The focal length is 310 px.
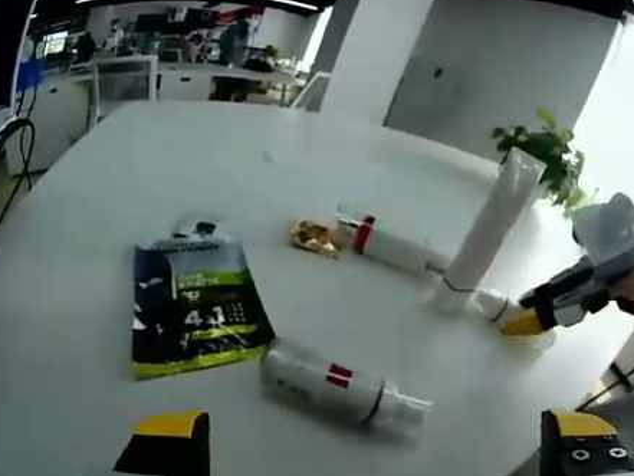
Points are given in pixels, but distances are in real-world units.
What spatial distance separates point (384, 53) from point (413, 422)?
3140 mm

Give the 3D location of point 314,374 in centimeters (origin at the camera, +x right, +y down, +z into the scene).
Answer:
(-0.4, 8.7, 18.4)

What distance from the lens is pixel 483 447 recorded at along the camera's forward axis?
170 millimetres

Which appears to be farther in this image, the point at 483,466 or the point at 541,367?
the point at 541,367

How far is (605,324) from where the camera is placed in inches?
14.45

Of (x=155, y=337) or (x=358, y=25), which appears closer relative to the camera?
(x=155, y=337)

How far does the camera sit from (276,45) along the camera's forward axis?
5.213 meters

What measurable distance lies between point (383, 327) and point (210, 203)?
0.271 meters

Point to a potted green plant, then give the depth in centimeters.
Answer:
[549, 156], 77.3 centimeters

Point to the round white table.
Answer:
[82,364]

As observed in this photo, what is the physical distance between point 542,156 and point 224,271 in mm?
1020

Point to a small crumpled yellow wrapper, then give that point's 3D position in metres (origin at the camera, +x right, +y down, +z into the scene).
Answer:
(317,235), at (0.000, -0.004, 0.371)

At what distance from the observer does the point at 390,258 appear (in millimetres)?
351

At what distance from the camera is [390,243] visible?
34.7 cm

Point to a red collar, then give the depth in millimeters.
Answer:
(364, 235), 353 millimeters

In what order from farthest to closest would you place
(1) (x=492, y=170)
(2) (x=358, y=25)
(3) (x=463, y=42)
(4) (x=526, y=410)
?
(3) (x=463, y=42), (2) (x=358, y=25), (1) (x=492, y=170), (4) (x=526, y=410)

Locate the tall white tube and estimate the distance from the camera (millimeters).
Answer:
(490, 230), 251 millimeters

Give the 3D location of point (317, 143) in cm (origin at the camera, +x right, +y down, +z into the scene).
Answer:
(-0.6, -23.7, 74.1)

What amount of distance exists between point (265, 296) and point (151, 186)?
0.272 metres

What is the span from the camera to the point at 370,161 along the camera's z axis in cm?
72.2

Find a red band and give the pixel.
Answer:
[340,373]

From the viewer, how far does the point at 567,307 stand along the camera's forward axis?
0.224 m

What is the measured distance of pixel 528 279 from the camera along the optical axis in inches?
16.65
